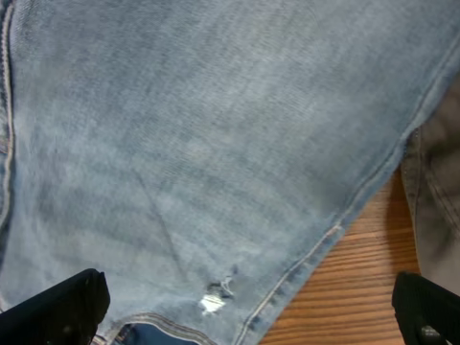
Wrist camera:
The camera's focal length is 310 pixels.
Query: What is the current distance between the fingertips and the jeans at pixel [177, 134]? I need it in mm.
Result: 135 mm
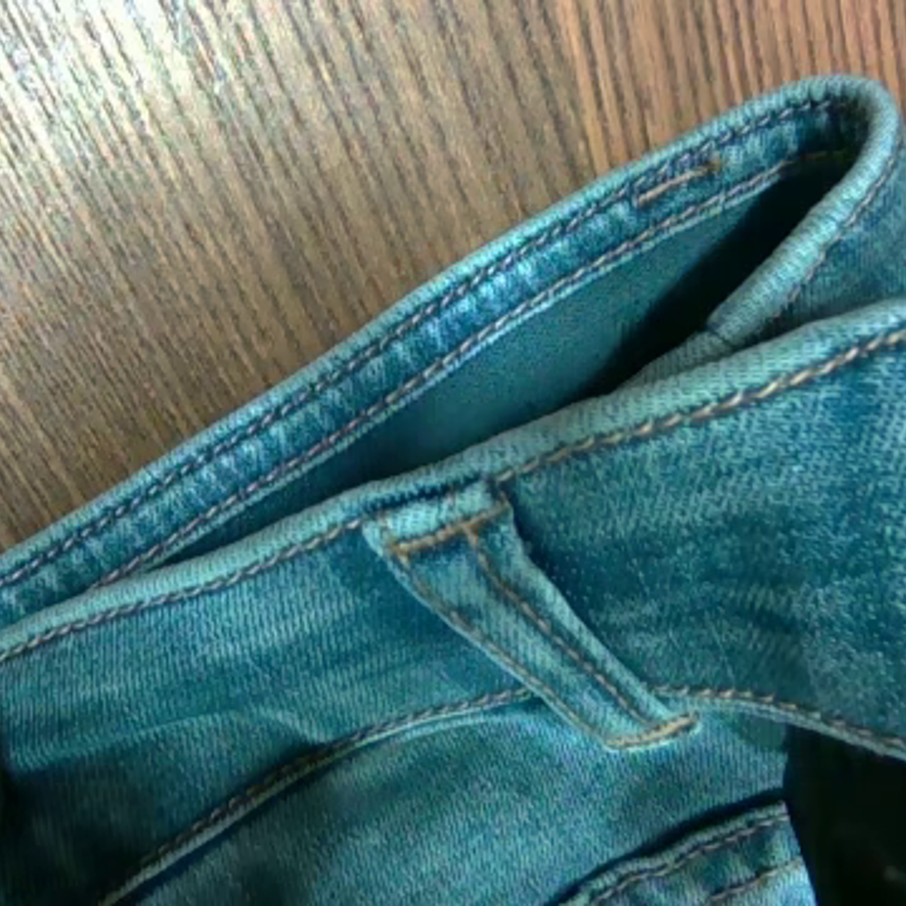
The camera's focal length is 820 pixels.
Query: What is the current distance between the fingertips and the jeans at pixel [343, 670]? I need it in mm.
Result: 11 mm
